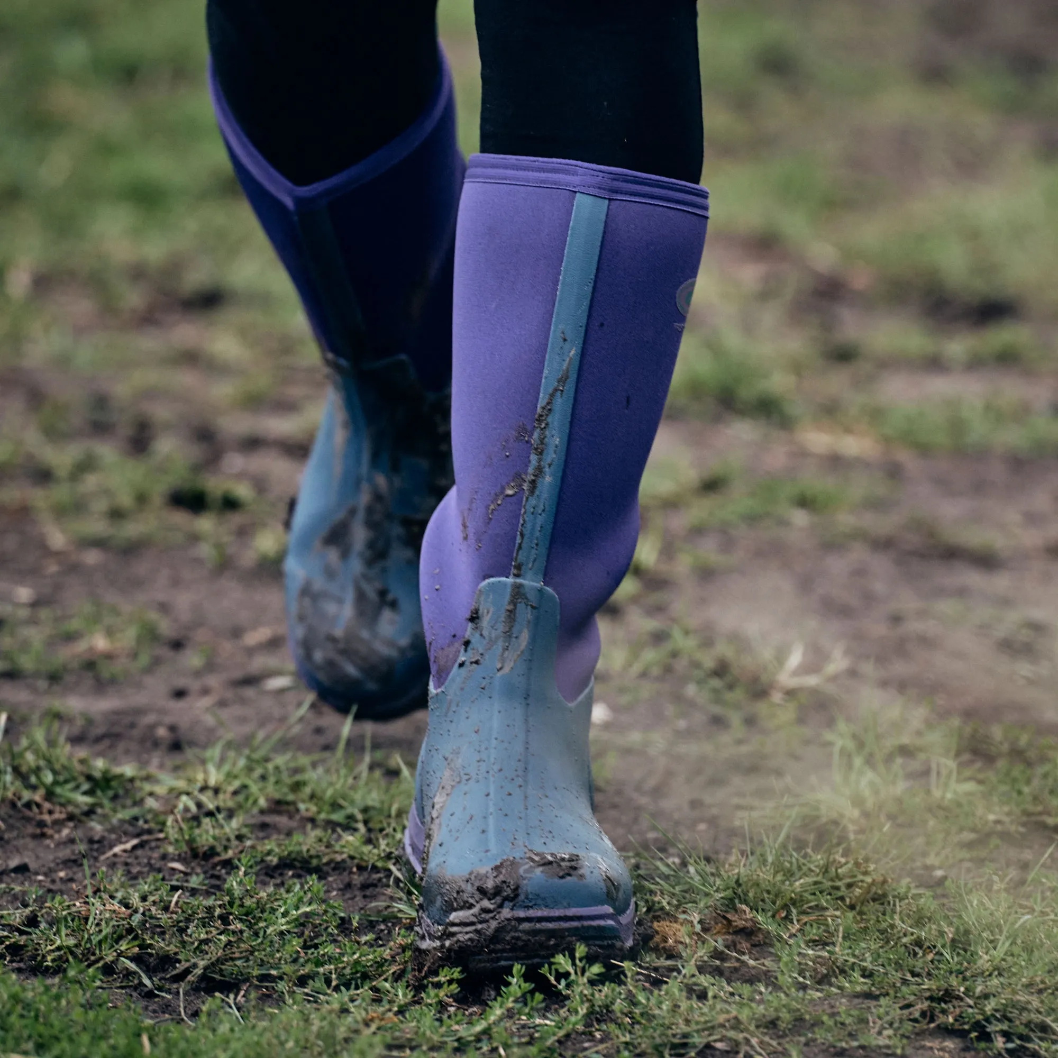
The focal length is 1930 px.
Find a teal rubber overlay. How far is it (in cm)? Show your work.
Pixel: (558, 386)
Endpoints: (527, 580), (590, 195)
Apparent size = √((590 - 527)² + (580 - 195)²) = 390 px
Real size ≈ 20.8 cm
Depth = focal length · real size / apparent size = 1930 · 20.8 / 390 = 102.9 cm
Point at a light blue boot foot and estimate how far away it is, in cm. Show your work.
Pixel: (512, 801)
Endpoints: (496, 578), (525, 963)
Apparent size = √((525 - 496)² + (963 - 578)²) = 386 px
Real size ≈ 20.5 cm
Depth = focal length · real size / apparent size = 1930 · 20.5 / 386 = 102.5 cm
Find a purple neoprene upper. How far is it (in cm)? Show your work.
Pixel: (513, 374)
Endpoints: (437, 683), (593, 167)
Apparent size = √((593 - 437)² + (683 - 167)²) = 539 px
Real size ≈ 29.3 cm
Depth = focal length · real size / apparent size = 1930 · 29.3 / 539 = 104.9 cm
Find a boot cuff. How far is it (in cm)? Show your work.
Pixel: (588, 180)
Endpoints: (470, 163), (707, 197)
Apparent size = √((707 - 470)² + (197 - 163)²) = 239 px
Real size ≈ 12.8 cm
Depth = focal length · real size / apparent size = 1930 · 12.8 / 239 = 103.4 cm
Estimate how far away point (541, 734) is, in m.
1.05
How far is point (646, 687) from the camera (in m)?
1.44
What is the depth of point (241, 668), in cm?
146.9
